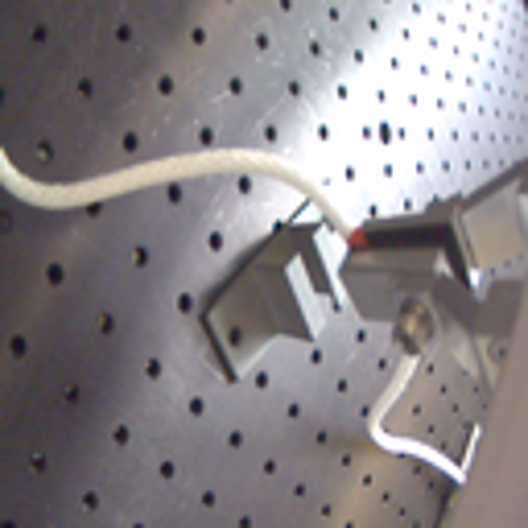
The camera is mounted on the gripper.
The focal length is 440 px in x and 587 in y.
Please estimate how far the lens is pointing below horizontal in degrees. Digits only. 55
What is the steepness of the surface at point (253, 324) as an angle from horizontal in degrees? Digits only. 1
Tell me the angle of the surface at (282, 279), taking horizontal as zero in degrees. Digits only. 86
